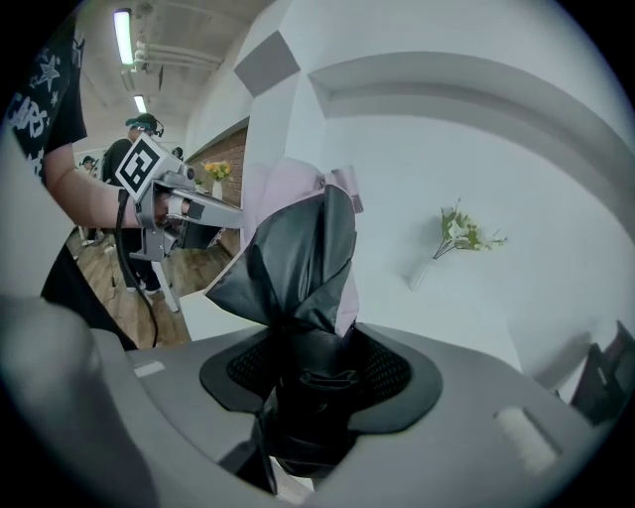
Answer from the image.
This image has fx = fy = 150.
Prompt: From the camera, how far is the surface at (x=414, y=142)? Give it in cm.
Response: 38.5 cm.

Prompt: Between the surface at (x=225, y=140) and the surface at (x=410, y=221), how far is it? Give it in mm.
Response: 1997 mm.

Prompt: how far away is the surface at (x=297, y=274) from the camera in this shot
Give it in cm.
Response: 8.7 cm.

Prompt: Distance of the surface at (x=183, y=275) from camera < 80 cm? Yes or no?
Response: No.

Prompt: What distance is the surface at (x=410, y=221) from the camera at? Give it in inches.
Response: 18.3 in.

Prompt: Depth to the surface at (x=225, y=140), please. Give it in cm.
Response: 131.6 cm.

